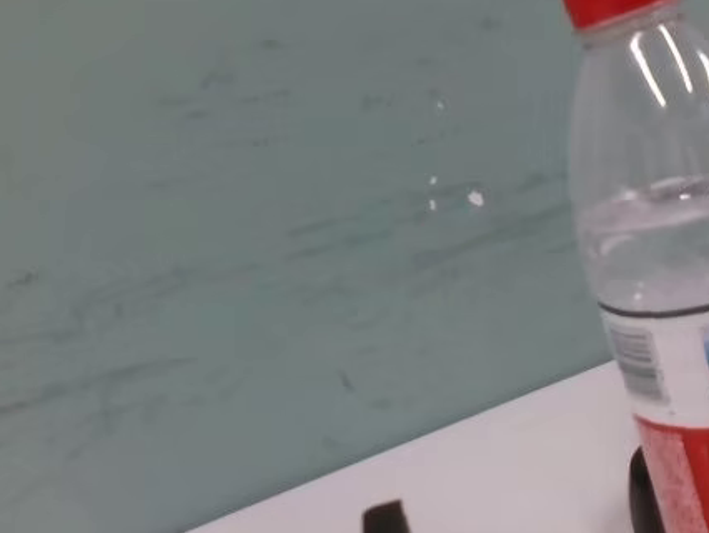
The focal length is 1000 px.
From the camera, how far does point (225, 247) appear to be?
21.59 inches

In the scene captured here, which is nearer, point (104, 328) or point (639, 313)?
point (639, 313)

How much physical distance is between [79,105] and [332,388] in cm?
20.6

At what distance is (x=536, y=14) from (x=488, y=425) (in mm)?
237

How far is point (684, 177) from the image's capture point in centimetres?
27.9

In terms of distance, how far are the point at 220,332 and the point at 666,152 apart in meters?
0.324

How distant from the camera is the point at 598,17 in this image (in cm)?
28.4

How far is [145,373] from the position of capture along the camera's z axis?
0.546m

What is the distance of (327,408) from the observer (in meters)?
0.574

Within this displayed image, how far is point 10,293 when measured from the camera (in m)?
0.524

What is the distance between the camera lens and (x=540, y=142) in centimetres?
58.6

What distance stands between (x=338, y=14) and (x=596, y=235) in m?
0.293

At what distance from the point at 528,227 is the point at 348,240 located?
110mm

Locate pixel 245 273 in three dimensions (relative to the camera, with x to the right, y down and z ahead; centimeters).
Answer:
(-6.0, 0.4, 55.3)

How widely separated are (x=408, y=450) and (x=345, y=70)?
0.217 metres

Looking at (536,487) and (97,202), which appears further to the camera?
(97,202)

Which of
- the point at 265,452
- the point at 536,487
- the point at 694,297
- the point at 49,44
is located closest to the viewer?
the point at 694,297

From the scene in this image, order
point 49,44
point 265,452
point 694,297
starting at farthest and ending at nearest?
1. point 265,452
2. point 49,44
3. point 694,297

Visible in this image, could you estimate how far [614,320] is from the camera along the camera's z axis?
0.300 metres

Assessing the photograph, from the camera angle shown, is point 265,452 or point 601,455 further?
point 265,452

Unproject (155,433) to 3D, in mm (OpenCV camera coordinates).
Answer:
(-110, 92, 551)

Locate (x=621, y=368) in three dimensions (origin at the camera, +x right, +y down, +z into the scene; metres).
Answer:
(0.083, 0.032, 0.309)

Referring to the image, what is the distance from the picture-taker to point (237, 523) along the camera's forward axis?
21.55 inches
